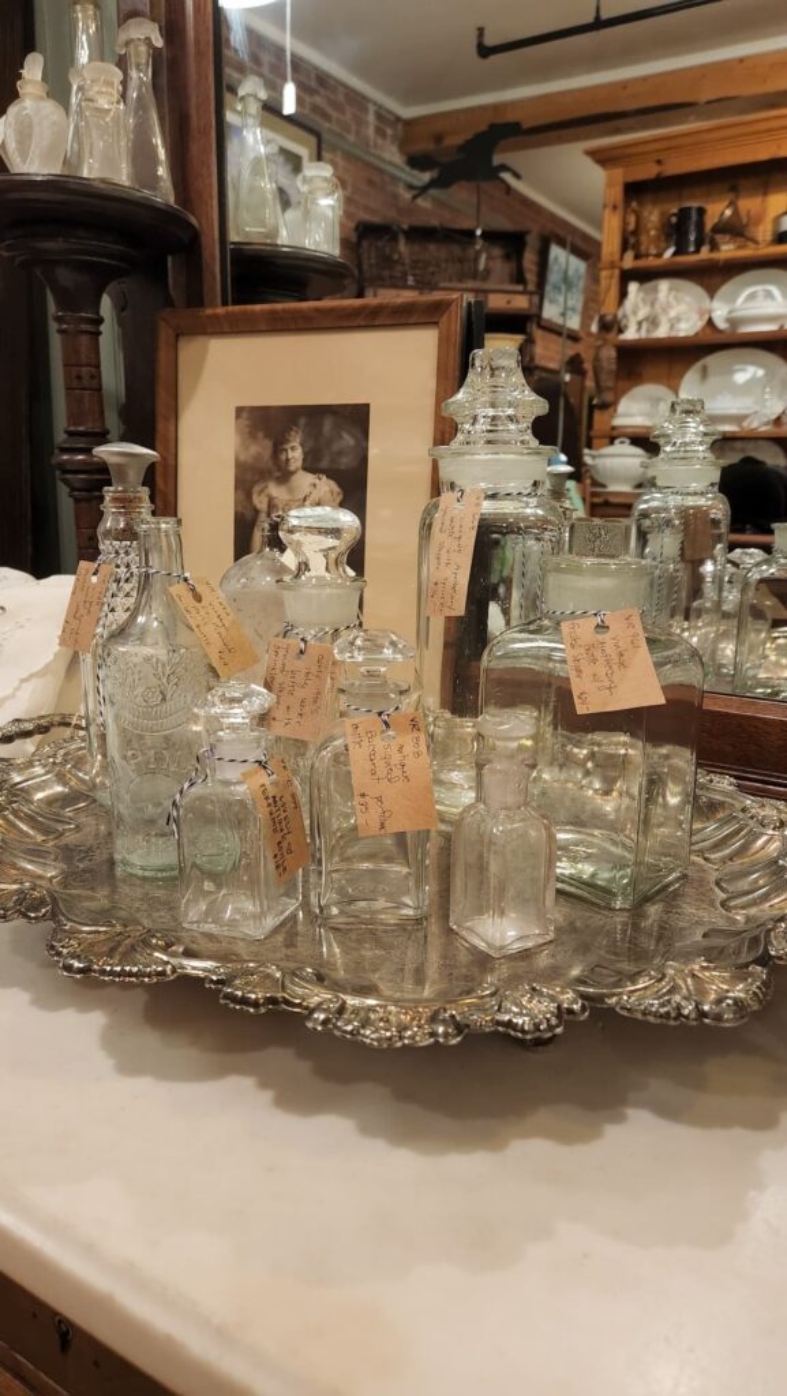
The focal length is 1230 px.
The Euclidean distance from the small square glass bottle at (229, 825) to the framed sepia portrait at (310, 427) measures 0.449 m.
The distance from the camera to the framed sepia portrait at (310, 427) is 0.980 m.
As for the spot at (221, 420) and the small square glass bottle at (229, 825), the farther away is the spot at (221, 420).
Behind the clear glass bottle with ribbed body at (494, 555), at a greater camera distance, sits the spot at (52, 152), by 0.173 m.
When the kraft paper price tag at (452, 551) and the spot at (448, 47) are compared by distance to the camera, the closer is the kraft paper price tag at (452, 551).
